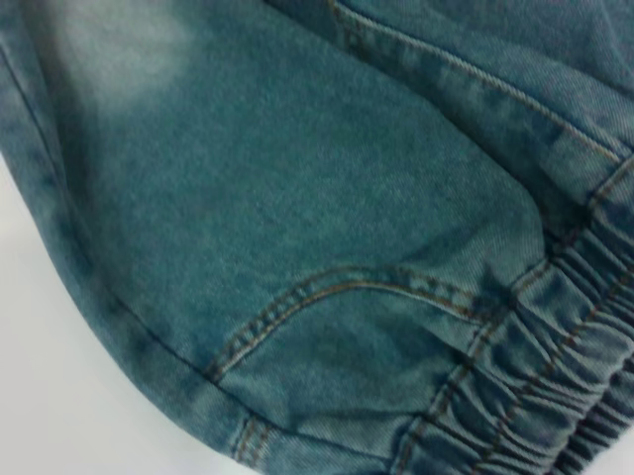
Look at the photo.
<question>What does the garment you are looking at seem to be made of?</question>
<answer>Denim fabric</answer>
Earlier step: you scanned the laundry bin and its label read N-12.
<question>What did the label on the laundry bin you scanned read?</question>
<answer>N-12</answer>
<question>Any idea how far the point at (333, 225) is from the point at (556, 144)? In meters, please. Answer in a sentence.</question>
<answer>The 3D distance between the point at (333, 225) and the point at (556, 144) comes to 0.124 m.</answer>
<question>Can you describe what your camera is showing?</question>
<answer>A close-up shows a blue garment with a curved stitched pocket edge and a gathered elastic band, lying on a white surface.</answer>
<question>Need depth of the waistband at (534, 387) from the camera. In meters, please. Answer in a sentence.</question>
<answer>The waistband at (534, 387) appears at a camera distance of 0.293 m.</answer>
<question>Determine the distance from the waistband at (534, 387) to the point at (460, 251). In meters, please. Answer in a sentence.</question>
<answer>The segment joining the waistband at (534, 387) and the point at (460, 251) has a length of 0.076 m.</answer>
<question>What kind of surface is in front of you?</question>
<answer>It is a plain white surface.</answer>
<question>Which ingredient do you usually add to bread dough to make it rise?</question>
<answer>Yeast</answer>
